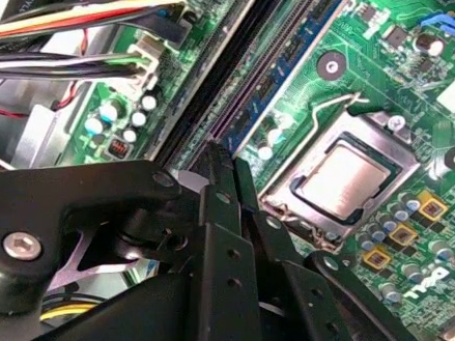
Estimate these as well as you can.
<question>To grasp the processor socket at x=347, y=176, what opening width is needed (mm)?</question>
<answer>56</answer>
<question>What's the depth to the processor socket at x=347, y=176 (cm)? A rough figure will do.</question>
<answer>19</answer>
